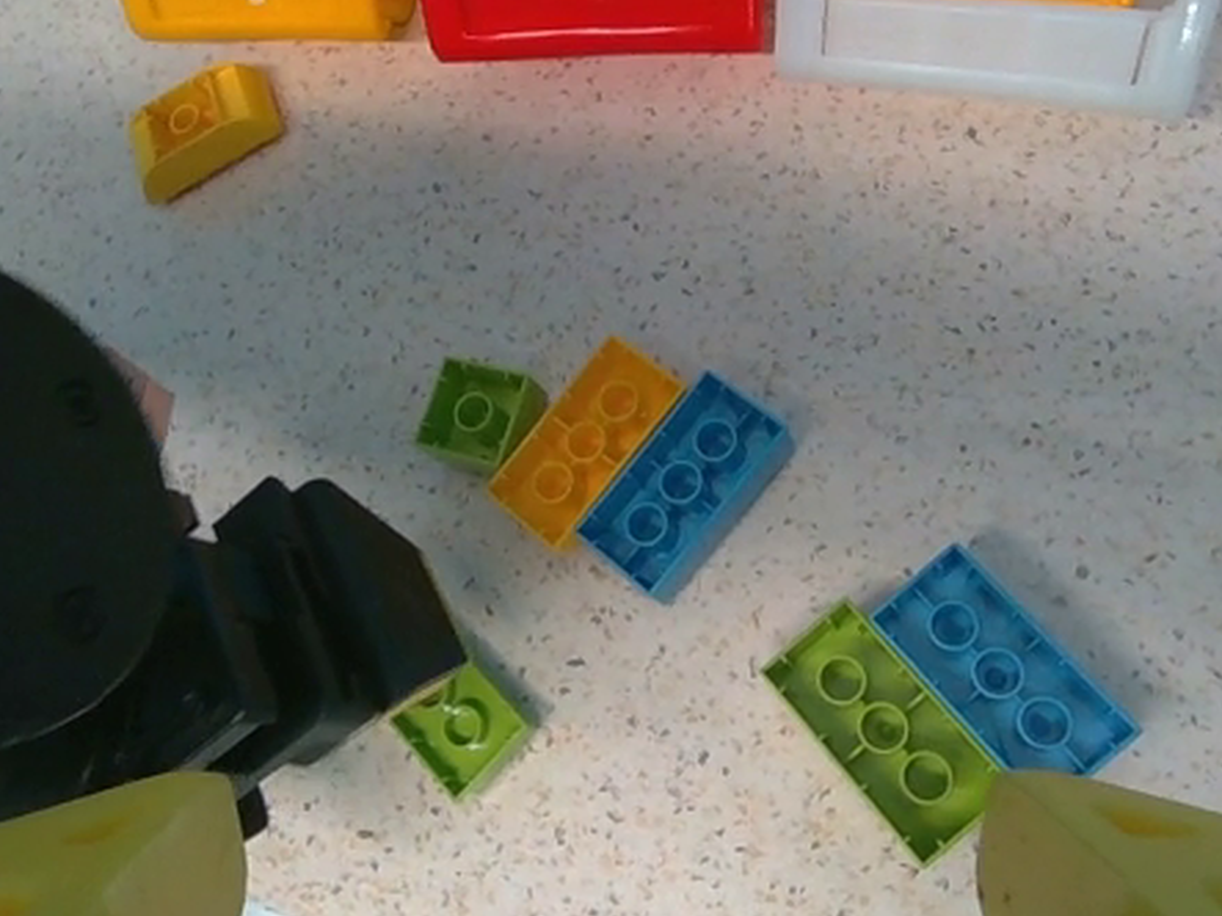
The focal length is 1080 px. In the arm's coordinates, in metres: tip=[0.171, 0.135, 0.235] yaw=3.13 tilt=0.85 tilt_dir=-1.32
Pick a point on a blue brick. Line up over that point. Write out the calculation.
Blue brick: at (718, 448)
Spot straight below the gripper: (847, 821)
Offset right in the picture ~ -0.027 m
Offset up in the picture ~ 0.106 m
Picture right, in the arm's axes = (cos(yaw), sin(yaw)) = (cos(3.13), sin(3.13)) = (-1.000, 0.012)
Picture up, in the arm's axes = (-sin(yaw), cos(yaw)) = (-0.012, -1.000)
Move = offset right * picture right + offset up * picture up = -0.027 * (-1.000, 0.012) + 0.106 * (-0.012, -1.000) = (0.026, -0.106) m
Target = tip + move = (0.171, 0.135) + (0.026, -0.106) = (0.197, 0.029) m
Length of the move = sqrt(0.026**2 + (-0.106)**2) = 0.109 m
Lined up before the move (within 0.02 m)? 0.109 >= 0.02, so no
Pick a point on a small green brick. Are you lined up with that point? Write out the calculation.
Small green brick: at (467, 729)
Spot straight below the gripper: (847, 821)
Offset right in the picture ~ -0.110 m
Offset up in the picture ~ 0.028 m
Picture right, in the arm's axes = (cos(yaw), sin(yaw)) = (cos(3.13), sin(3.13)) = (-1.000, 0.012)
Picture up, in the arm's axes = (-sin(yaw), cos(yaw)) = (-0.012, -1.000)
Move = offset right * picture right + offset up * picture up = -0.110 * (-1.000, 0.012) + 0.028 * (-0.012, -1.000) = (0.110, -0.029) m
Target = tip + move = (0.171, 0.135) + (0.110, -0.029) = (0.281, 0.106) m
Length of the move = sqrt(0.110**2 + (-0.029)**2) = 0.114 m
Lined up (within 0.02 m)? 0.114 >= 0.02, so no
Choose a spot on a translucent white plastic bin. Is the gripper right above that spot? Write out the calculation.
Translucent white plastic bin: at (853, 20)
Spot straight below the gripper: (847, 821)
Offset right in the picture ~ 0.026 m
Offset up in the picture ~ 0.226 m
Picture right, in the arm's axes = (cos(yaw), sin(yaw)) = (cos(3.13), sin(3.13)) = (-1.000, 0.012)
Picture up, in the arm's axes = (-sin(yaw), cos(yaw)) = (-0.012, -1.000)
Move = offset right * picture right + offset up * picture up = 0.026 * (-1.000, 0.012) + 0.226 * (-0.012, -1.000) = (-0.029, -0.226) m
Target = tip + move = (0.171, 0.135) + (-0.029, -0.226) = (0.142, -0.091) m
Length of the move = sqrt((-0.029)**2 + (-0.226)**2) = 0.228 m
Lined up (within 0.02 m)? 0.228 >= 0.02, so no
